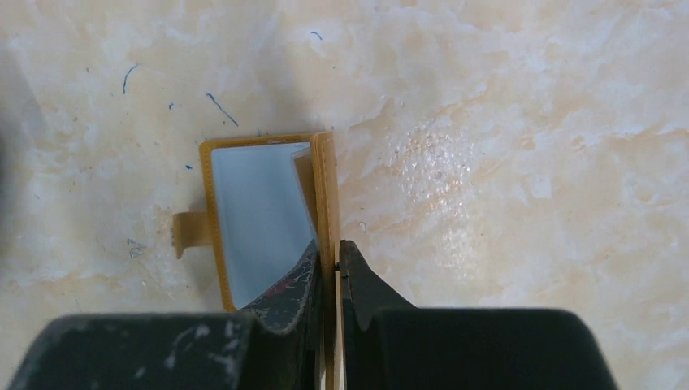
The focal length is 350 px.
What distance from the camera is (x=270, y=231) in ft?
0.636

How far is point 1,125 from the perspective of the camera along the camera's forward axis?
0.656 ft

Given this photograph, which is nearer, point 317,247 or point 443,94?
point 317,247

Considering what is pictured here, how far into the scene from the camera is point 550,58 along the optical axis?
188 mm

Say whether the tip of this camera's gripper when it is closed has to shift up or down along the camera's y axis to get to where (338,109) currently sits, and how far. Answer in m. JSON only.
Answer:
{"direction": "up", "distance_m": 0.069}

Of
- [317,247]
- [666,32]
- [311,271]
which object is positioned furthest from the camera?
[666,32]

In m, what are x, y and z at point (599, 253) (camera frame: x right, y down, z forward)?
(0.152, 0.033, 0.207)

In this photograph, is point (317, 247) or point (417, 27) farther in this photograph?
point (417, 27)

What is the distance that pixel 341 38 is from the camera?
189 mm

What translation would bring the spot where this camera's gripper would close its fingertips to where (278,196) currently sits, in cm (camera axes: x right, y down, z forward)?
(-3.2, -2.1, 4.1)

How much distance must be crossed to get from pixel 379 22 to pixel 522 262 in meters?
0.161

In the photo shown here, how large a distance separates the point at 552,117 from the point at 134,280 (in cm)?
26.5

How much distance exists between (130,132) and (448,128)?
18.1 cm

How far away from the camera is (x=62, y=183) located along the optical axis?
0.206 metres

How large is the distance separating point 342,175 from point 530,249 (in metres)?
0.120

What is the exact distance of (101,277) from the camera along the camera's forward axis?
0.216 metres

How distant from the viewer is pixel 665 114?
0.631 ft

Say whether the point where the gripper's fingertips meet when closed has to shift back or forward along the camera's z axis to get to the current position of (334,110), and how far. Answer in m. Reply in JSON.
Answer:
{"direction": "forward", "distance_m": 0.046}

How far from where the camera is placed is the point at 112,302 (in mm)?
218

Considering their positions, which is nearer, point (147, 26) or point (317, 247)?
point (317, 247)

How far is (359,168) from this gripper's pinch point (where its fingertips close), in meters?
0.065

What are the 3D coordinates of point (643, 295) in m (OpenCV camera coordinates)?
(0.181, 0.060, 0.211)

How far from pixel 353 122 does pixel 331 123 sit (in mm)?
12

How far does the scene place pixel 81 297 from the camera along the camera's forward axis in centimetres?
21.8

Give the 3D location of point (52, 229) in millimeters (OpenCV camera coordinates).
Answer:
(-178, 20, 211)

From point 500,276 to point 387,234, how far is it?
7.4 centimetres

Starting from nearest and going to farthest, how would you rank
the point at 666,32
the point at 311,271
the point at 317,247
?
the point at 311,271, the point at 317,247, the point at 666,32
